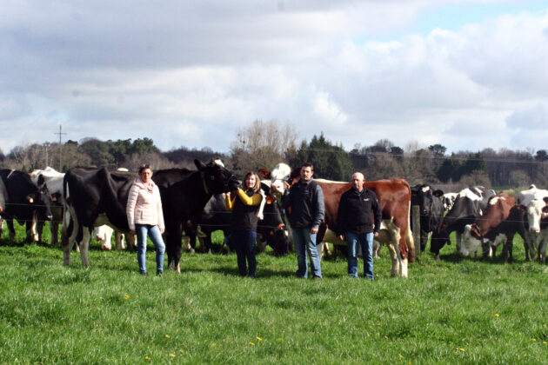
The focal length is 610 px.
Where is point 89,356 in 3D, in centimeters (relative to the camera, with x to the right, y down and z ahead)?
(-170, 160, 559)

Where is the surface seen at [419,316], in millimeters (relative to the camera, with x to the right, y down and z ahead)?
(1850, 1706, 7738)

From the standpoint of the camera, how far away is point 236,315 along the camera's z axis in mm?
7707

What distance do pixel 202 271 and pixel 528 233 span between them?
1018cm

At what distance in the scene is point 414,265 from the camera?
14453mm

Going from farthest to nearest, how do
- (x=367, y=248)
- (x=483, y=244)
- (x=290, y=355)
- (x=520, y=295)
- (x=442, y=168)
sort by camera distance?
(x=442, y=168)
(x=483, y=244)
(x=367, y=248)
(x=520, y=295)
(x=290, y=355)

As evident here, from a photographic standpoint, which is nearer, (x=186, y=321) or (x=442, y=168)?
(x=186, y=321)

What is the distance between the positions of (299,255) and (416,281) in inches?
84.9

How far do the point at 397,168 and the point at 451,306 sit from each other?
181 feet

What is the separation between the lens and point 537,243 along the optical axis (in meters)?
16.9

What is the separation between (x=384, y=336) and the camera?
280 inches

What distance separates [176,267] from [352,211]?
11.5ft

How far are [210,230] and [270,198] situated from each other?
5.31 metres

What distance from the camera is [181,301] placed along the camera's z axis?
802cm

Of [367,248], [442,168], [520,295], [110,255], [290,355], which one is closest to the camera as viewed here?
[290,355]

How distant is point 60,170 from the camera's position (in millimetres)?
66562

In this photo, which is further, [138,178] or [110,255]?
[110,255]

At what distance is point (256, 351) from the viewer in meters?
6.43

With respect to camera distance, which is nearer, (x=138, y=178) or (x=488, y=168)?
(x=138, y=178)

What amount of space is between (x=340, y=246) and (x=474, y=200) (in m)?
6.99

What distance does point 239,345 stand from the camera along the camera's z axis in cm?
658

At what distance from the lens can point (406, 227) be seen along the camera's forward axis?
39.9 ft

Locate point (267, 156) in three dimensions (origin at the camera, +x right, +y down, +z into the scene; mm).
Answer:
(-629, -2473, 58750)
